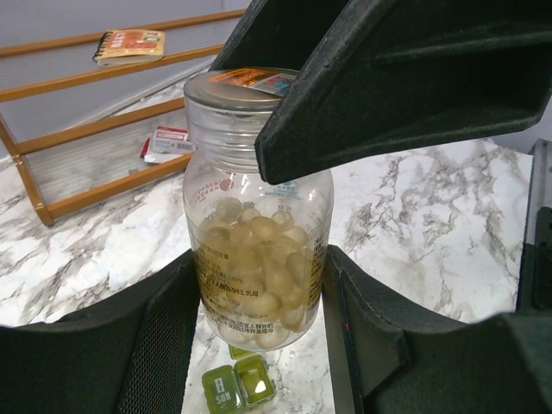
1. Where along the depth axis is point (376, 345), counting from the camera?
0.070 meters.
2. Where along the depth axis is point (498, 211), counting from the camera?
0.503 meters.
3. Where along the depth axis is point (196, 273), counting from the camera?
0.127 meters.
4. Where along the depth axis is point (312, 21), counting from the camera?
0.114 meters.
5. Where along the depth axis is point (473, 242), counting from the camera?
0.456 meters.
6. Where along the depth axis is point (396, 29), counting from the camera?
0.074 meters.
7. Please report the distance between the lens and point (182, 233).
0.439 meters.
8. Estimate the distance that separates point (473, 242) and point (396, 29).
0.457 meters.
